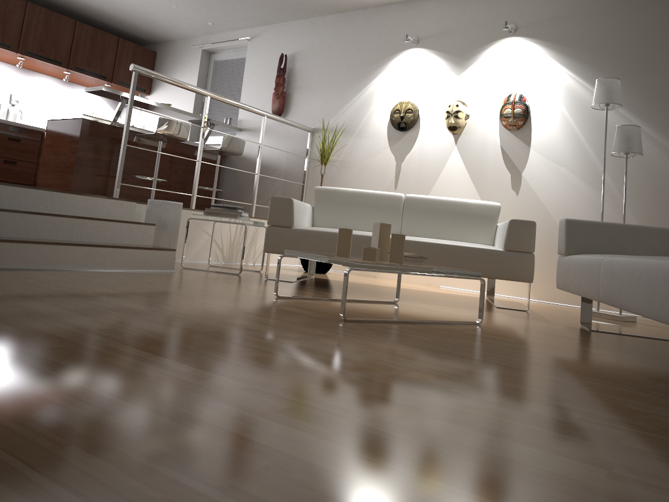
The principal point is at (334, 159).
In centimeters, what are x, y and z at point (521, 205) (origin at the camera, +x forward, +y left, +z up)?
(485, -159, -39)

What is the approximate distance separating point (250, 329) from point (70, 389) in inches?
35.4

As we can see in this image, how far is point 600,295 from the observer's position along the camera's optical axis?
2.36 m

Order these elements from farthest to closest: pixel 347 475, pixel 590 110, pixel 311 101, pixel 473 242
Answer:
pixel 311 101 > pixel 590 110 > pixel 473 242 > pixel 347 475

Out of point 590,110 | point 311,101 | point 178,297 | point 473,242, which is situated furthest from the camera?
point 311,101

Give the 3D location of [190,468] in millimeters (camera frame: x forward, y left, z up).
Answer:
(795, 200, -430)

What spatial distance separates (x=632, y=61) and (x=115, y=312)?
4248 mm

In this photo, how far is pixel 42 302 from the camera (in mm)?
2033

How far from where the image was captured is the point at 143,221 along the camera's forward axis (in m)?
4.49

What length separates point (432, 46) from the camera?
5616 mm

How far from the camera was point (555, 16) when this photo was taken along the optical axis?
16.3 feet

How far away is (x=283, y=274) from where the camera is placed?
460cm

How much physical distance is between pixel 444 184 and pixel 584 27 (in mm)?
1788

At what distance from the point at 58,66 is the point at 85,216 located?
3912 millimetres

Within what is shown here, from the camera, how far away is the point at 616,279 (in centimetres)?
216

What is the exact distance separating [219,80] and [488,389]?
656 cm

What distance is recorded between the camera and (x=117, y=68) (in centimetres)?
764

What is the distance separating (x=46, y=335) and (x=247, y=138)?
537cm

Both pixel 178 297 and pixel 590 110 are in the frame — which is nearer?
pixel 178 297

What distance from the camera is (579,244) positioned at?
3064mm

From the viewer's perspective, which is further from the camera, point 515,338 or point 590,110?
point 590,110

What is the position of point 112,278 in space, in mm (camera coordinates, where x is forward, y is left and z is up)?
(3020, 1174, -630)

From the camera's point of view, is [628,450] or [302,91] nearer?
[628,450]
